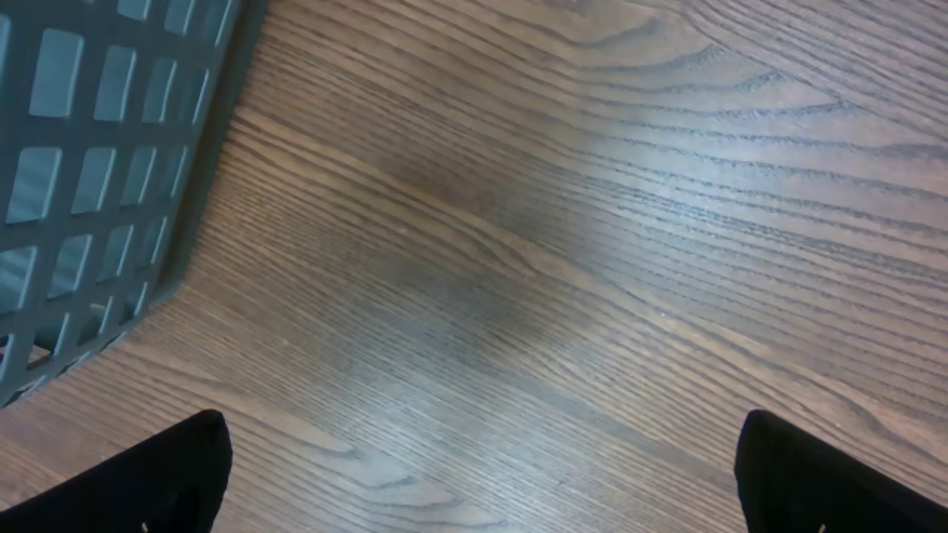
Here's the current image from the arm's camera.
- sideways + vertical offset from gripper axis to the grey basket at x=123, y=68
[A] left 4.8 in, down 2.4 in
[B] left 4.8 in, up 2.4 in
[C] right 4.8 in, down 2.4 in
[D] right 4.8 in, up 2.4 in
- [B] left 4.8 in, up 2.4 in
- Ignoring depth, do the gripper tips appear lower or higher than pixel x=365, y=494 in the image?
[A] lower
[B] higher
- [B] higher
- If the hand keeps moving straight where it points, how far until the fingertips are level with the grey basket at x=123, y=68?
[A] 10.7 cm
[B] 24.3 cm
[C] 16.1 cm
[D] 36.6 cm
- [A] 10.7 cm
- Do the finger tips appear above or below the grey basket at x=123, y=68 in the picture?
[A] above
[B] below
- [B] below
